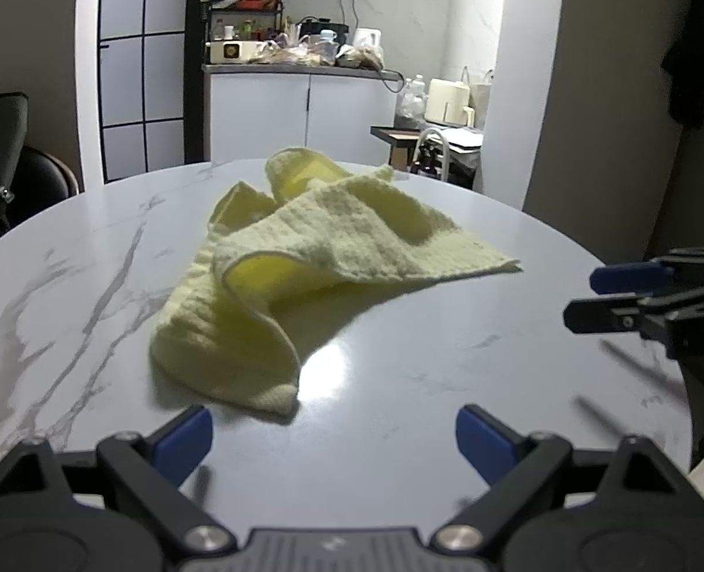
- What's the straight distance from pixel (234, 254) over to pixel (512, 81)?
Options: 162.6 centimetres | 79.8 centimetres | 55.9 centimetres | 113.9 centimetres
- 113.9 centimetres
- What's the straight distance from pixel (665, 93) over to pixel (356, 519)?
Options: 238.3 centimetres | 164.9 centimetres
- 164.9 centimetres
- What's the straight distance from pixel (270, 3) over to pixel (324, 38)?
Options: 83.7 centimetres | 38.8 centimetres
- 38.8 centimetres
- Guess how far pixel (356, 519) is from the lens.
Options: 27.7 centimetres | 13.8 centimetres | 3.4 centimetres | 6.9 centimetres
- 13.8 centimetres
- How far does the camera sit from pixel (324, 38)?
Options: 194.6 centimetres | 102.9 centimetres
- 194.6 centimetres
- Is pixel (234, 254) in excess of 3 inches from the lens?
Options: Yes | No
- Yes
